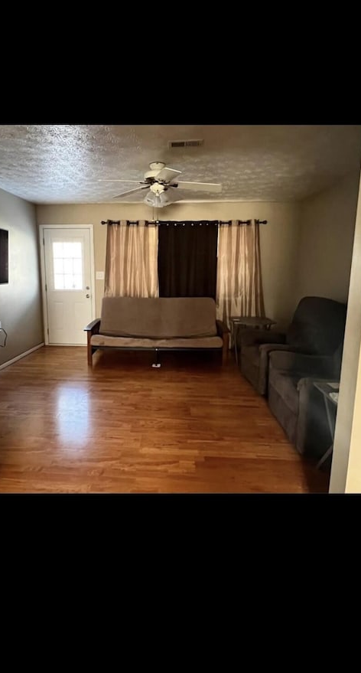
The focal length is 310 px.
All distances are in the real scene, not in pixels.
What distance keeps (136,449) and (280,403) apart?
1194 millimetres

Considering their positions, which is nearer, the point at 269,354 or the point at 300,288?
the point at 269,354

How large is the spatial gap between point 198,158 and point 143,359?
253 cm

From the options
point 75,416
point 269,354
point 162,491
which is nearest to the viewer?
point 162,491

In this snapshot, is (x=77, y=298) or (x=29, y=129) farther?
(x=77, y=298)

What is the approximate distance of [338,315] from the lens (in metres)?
2.91

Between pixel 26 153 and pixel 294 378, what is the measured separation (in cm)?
287

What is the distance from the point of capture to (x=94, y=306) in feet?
15.7

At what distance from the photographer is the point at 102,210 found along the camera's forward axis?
14.9 feet

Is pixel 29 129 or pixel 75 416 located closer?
pixel 29 129

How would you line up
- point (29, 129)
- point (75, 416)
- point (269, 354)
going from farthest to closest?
point (269, 354), point (75, 416), point (29, 129)

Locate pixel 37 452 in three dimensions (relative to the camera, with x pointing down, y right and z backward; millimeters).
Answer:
(769, -951, -2027)

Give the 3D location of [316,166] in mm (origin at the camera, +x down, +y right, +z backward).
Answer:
(-1586, 1262, -2973)

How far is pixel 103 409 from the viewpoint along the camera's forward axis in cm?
271

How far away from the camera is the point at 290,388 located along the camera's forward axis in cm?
234

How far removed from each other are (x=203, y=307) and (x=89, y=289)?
1.82 m

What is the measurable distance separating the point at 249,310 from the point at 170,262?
138 centimetres

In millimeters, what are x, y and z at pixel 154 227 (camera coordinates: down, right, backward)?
(-1598, -393, -4541)

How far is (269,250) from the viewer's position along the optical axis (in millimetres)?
4644

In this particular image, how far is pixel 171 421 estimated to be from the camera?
8.29ft

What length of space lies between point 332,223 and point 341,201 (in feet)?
0.87

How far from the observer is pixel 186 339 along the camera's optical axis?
4006 mm

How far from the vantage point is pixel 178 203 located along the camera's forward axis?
4.48m
